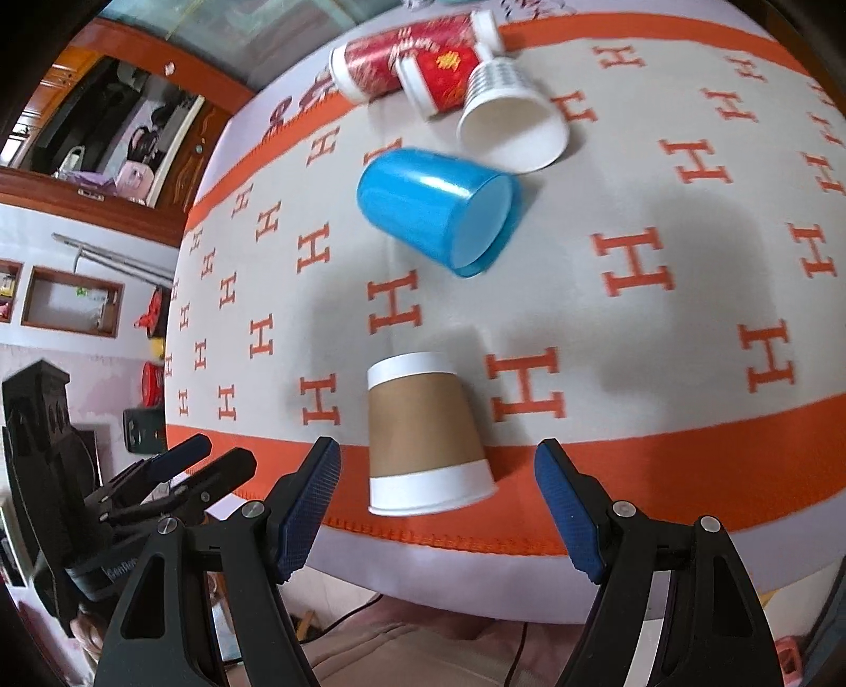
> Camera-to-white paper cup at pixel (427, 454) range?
16.2 cm.
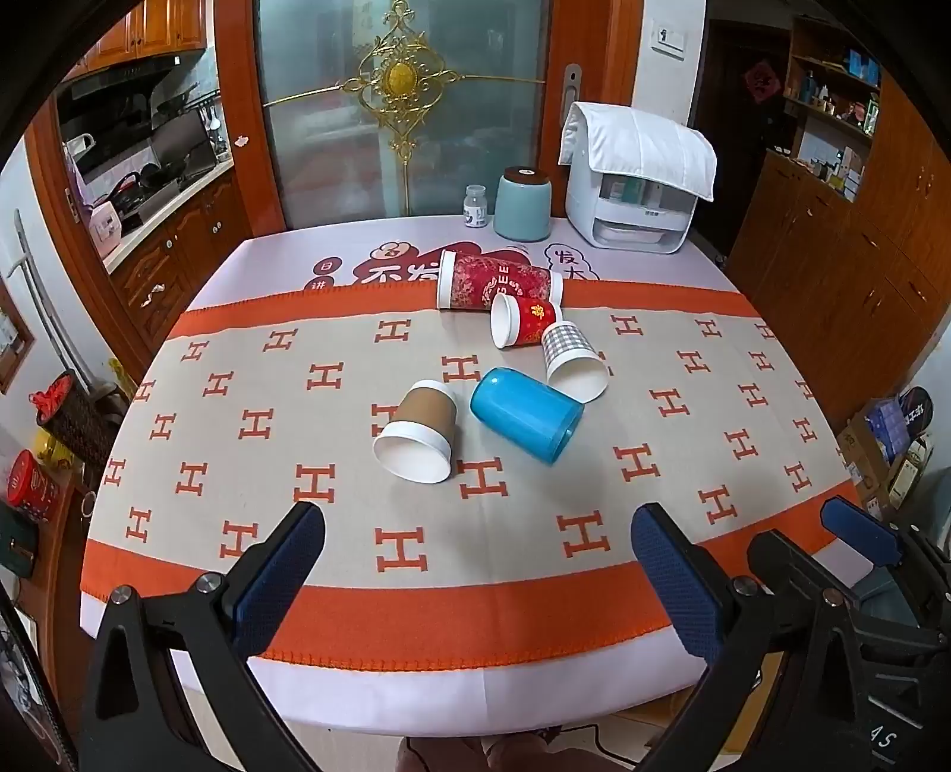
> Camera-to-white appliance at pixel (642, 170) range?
51.7 cm.
